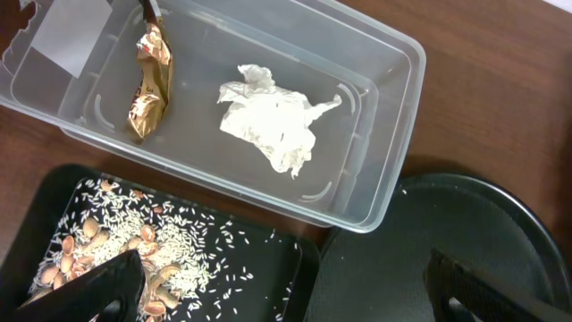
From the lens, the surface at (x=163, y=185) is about 316 millimeters away.
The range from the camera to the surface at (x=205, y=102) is 332 millimeters.
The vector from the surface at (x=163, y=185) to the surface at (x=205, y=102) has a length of 104 millimeters.
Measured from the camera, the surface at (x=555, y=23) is 448 millimeters away.
